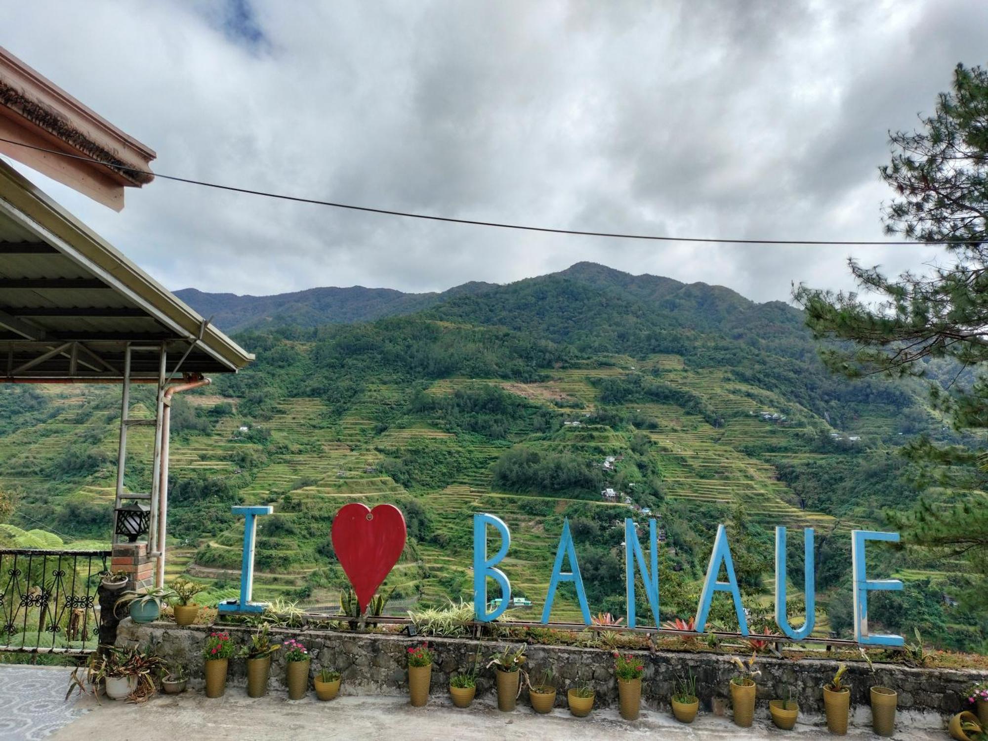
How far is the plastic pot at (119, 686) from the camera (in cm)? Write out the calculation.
Endpoints: (104, 686), (137, 686)
Physical size ≈ 23.5 cm
Size in the image = 137 − 104 = 33 px
Focal length ≈ 570 px
Distance = focal length × physical size ÷ size in the image = 570 × 23.5 ÷ 33 = 405.9 cm
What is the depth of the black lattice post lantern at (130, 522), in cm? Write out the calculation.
Endpoints: (133, 502), (133, 542)
Physical size ≈ 32.3 cm
Size in the image = 542 − 502 = 40 px
Distance = focal length × physical size ÷ size in the image = 570 × 32.3 ÷ 40 = 460.3 cm
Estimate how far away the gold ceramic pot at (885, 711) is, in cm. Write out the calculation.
Endpoints: (883, 686), (883, 736)
Physical size ≈ 34.4 cm
Size in the image = 736 − 686 = 50 px
Distance = focal length × physical size ÷ size in the image = 570 × 34.4 ÷ 50 = 392.2 cm
